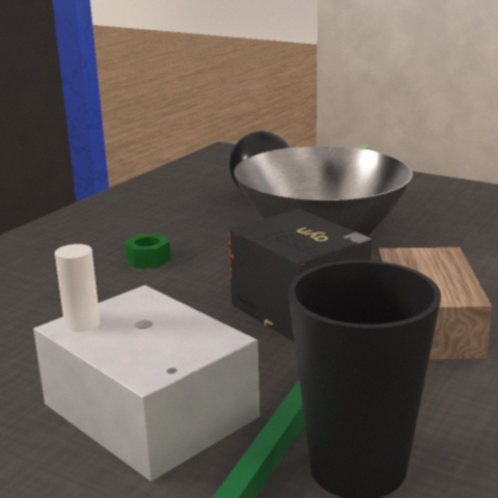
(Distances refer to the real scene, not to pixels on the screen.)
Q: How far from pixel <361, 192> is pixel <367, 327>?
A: 0.416 metres.
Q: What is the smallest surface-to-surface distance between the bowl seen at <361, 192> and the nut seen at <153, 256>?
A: 0.074 metres.
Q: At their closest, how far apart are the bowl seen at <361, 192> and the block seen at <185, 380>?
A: 0.166 metres.
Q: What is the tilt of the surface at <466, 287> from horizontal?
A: 0 degrees.
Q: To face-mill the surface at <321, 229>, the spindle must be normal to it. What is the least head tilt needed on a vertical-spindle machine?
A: 0 degrees.
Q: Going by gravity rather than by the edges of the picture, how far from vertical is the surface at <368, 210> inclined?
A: 28 degrees.
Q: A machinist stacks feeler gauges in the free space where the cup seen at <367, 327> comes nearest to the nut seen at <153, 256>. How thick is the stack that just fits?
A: 0.263 metres.
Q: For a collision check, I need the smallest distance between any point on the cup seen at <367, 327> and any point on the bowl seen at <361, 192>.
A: 0.219 metres.
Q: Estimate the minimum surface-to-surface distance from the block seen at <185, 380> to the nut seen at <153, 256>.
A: 0.137 metres.
